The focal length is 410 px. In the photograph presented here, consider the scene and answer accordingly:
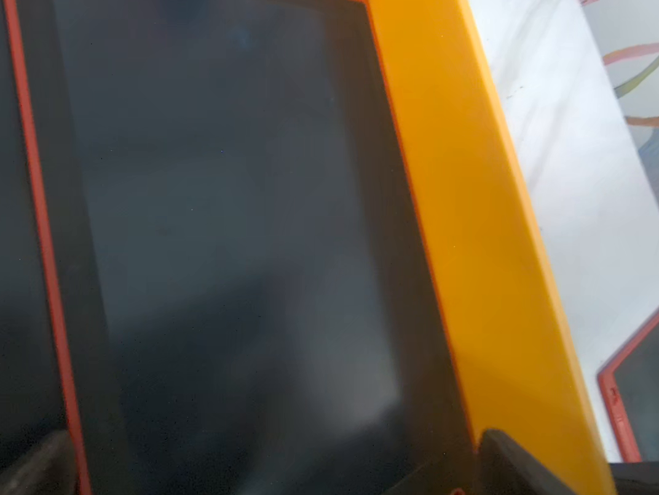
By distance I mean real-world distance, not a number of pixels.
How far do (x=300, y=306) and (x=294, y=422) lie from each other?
3.2 centimetres

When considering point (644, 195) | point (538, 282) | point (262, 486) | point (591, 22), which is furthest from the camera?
point (591, 22)

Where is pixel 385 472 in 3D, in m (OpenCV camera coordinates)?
(0.017, 0.068, 0.143)

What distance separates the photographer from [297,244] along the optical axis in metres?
0.136

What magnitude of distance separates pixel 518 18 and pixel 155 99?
355 mm

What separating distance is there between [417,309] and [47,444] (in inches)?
4.83

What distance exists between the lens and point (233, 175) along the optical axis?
0.411 feet

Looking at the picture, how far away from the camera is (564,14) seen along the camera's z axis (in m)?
0.429

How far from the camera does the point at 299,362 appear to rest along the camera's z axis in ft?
0.425

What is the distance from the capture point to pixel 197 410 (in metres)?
0.109

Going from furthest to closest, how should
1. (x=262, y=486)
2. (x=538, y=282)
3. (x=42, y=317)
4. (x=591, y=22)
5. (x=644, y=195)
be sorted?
1. (x=591, y=22)
2. (x=644, y=195)
3. (x=538, y=282)
4. (x=262, y=486)
5. (x=42, y=317)

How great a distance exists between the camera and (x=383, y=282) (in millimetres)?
155

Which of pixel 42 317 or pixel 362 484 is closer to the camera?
pixel 42 317

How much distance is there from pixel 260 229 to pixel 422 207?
71 mm

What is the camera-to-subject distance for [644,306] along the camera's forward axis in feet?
1.309

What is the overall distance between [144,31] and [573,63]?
428 millimetres

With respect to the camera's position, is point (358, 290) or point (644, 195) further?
point (644, 195)

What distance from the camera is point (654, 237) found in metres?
0.446

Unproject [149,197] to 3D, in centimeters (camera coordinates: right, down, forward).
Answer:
(-5.0, -1.3, 10.8)

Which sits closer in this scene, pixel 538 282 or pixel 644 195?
pixel 538 282

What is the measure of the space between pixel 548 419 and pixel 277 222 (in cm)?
10.7

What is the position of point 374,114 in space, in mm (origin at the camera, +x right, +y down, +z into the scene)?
(17, -50, 166)

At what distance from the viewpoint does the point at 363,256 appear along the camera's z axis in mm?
151
